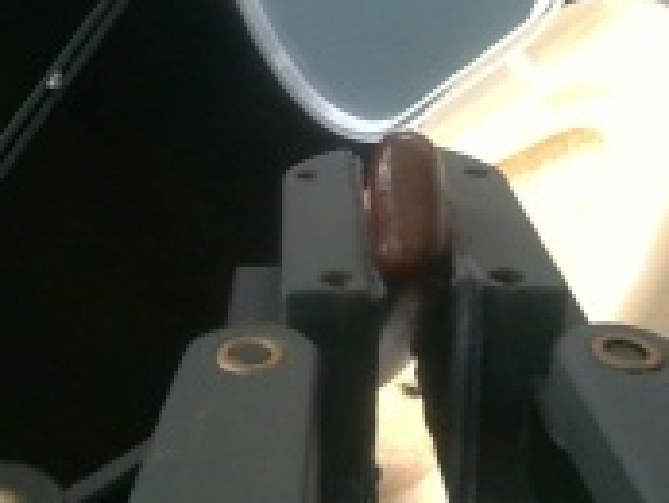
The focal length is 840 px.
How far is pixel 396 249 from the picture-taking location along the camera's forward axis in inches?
3.52

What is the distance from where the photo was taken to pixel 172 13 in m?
1.409

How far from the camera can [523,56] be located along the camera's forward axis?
0.851ft

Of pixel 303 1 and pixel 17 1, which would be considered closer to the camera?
pixel 303 1

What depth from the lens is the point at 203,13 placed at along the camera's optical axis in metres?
1.439

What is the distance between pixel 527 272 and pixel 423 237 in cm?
1.3

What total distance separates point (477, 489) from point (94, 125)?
1.314 meters

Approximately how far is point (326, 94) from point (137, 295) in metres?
1.040

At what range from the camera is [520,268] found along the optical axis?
82 mm

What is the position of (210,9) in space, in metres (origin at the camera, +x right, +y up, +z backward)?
(-0.218, 0.427, -1.447)

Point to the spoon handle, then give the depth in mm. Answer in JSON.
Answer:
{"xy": [404, 203], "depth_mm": 91}

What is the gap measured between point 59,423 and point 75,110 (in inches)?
18.79

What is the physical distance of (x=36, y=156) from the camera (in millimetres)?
1265

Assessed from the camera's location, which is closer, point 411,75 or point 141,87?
point 411,75

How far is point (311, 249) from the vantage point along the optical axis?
0.285 feet

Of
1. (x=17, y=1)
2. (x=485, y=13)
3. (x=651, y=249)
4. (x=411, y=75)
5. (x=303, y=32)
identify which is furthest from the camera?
(x=17, y=1)

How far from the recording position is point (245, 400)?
2.64 inches

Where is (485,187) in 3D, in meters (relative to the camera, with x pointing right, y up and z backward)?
(0.018, 0.008, -0.102)
